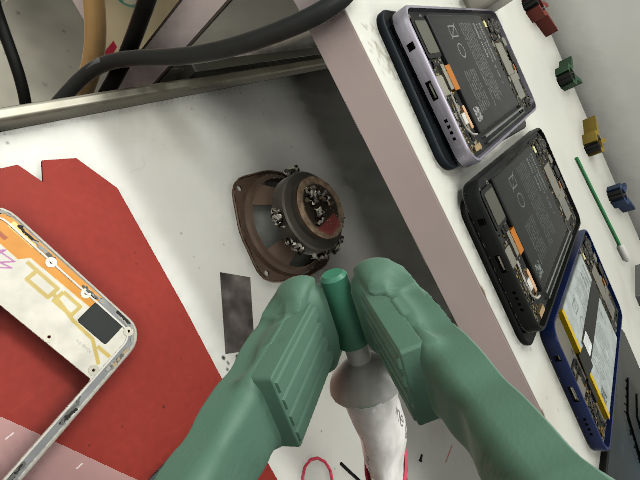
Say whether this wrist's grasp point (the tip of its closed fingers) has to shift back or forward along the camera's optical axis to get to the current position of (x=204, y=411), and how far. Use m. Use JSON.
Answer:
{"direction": "back", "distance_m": 0.040}

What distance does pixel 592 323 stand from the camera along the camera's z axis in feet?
0.86

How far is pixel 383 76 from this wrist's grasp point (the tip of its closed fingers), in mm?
97

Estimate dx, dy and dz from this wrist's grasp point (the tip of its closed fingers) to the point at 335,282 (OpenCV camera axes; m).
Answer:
(-0.004, -0.009, -0.013)

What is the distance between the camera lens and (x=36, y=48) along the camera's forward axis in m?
0.42

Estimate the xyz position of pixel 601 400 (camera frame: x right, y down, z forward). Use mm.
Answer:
(149, 85, 233)

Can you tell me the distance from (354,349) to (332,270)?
2.4 centimetres

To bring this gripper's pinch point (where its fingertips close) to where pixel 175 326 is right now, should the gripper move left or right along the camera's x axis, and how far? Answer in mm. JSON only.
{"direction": "left", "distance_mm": 73}

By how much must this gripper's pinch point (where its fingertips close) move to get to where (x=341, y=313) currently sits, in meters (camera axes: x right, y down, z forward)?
(-0.002, 0.000, -0.009)

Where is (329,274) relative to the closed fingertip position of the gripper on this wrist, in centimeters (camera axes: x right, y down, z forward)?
(-0.5, -1.1, -1.0)

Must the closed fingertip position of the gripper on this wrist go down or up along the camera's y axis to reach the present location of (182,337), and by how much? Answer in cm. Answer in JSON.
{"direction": "down", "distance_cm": 2.4}

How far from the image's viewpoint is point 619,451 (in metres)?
0.24

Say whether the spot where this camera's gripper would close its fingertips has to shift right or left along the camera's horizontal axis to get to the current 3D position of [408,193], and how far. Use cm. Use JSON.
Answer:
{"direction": "right", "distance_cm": 2.9}

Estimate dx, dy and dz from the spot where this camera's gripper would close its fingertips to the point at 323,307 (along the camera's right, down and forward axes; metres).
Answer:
(-0.007, -0.002, -0.010)

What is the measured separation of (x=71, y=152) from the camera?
0.19 meters

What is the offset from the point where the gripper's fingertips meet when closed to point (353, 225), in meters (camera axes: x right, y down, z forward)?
(0.016, -0.031, 0.186)

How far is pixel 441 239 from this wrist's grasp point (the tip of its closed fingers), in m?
0.07

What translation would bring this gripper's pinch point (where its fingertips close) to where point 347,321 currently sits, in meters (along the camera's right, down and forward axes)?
(0.000, 0.003, -0.008)
